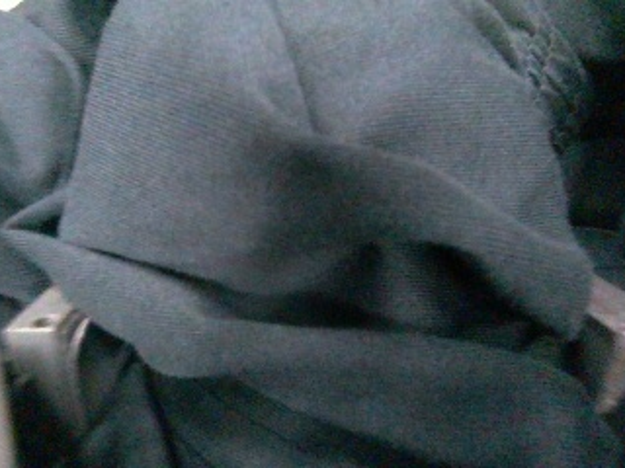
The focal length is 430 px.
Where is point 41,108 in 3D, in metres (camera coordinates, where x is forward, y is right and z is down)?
(0.080, -0.054, -0.025)

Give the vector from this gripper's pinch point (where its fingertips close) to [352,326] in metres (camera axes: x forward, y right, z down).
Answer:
(-0.042, 0.007, 0.008)

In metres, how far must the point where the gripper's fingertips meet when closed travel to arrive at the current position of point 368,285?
0.045

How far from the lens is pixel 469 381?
65 millimetres

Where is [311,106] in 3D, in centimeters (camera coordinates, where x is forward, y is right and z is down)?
(7.0, 0.0, -2.1)

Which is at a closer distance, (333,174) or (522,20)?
(333,174)

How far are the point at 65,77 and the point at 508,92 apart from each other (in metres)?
0.084

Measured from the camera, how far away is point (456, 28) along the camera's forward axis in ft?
0.253

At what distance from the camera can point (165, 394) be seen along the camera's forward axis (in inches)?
2.88

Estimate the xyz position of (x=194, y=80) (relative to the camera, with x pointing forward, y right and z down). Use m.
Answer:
(0.062, -0.018, -0.023)

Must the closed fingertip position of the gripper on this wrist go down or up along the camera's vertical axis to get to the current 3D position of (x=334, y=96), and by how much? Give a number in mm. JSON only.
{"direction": "up", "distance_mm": 30}

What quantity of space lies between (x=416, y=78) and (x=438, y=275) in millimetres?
32

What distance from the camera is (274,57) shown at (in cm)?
6.8

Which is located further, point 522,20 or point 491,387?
point 522,20

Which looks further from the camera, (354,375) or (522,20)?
(522,20)

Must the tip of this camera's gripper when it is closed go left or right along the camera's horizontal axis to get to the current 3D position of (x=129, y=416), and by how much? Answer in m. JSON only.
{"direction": "left", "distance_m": 0.032}

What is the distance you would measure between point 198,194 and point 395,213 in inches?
1.18

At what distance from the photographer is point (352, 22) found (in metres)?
0.073

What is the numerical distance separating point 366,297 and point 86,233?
0.047 metres

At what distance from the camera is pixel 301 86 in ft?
0.230

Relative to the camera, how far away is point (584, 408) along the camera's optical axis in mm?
69

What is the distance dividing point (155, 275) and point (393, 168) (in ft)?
0.133

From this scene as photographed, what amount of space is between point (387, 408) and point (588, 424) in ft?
0.103

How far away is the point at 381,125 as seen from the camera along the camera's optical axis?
69 mm

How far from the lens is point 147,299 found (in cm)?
6.2
